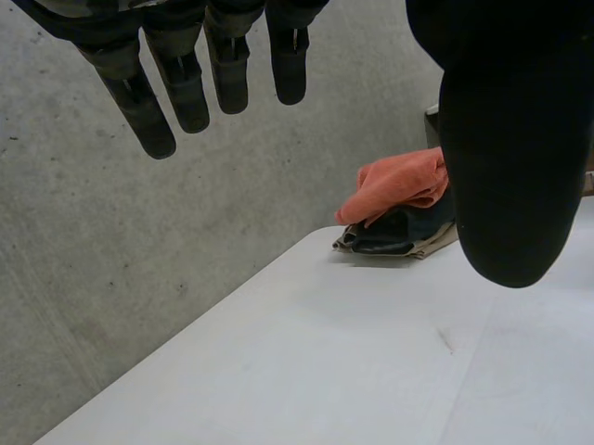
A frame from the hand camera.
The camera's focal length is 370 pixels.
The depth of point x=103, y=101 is sixty-six centimetres.
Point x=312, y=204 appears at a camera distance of one hundred six centimetres.
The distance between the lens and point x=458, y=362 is thirty-eight centimetres.
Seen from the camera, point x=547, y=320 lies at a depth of thirty-nine centimetres.
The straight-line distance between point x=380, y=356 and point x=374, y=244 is twenty-five centimetres.
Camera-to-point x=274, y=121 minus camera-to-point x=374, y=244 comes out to thirty-two centimetres.
